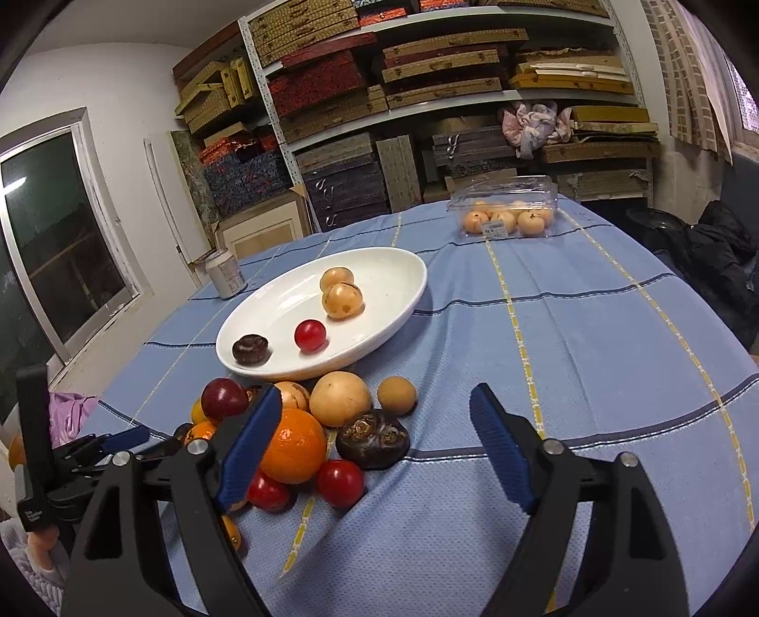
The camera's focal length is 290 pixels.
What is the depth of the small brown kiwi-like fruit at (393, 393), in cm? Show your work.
Actual size ≈ 2.9 cm
Endpoints: (379, 386), (414, 404)
Size in the image = √((414 − 379)² + (404 − 386)²) = 39 px
Depth = focal length × actual size ÷ size in the image = 290 × 2.9 ÷ 39 = 21.6 cm
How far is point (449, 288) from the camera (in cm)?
32.6
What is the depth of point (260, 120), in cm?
152.6
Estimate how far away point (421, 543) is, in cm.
12.0
